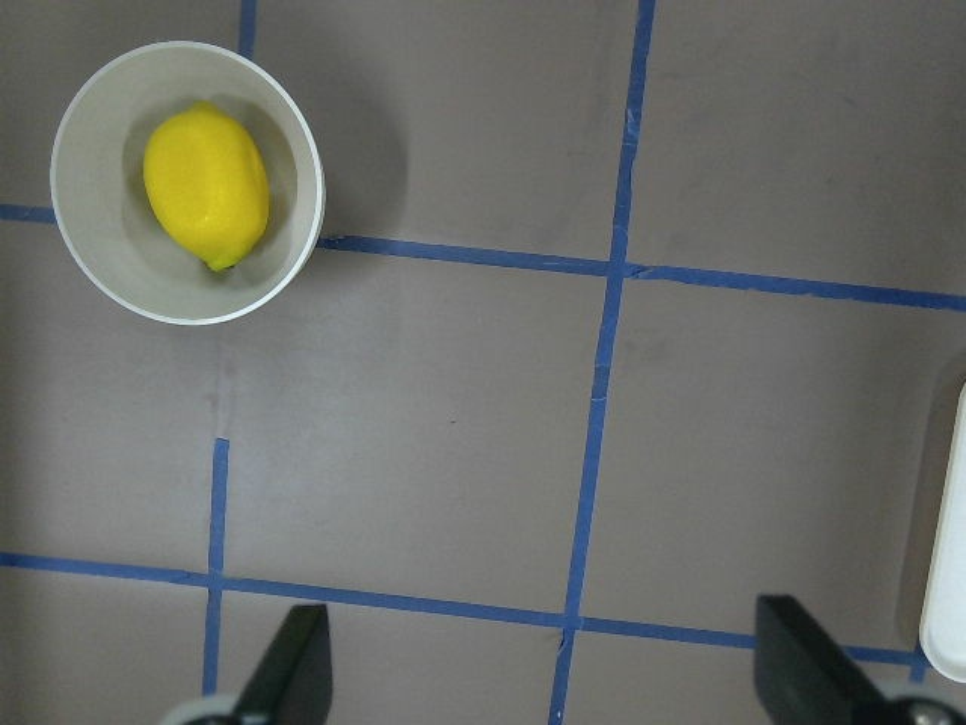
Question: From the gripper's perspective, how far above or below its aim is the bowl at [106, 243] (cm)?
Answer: up by 10

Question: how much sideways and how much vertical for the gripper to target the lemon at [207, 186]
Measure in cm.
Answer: left by 17, then up by 13

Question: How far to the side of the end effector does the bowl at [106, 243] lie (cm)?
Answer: left by 23

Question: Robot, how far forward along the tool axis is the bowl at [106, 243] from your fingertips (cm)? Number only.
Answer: 26

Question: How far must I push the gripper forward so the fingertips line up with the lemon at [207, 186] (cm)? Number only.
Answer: 25

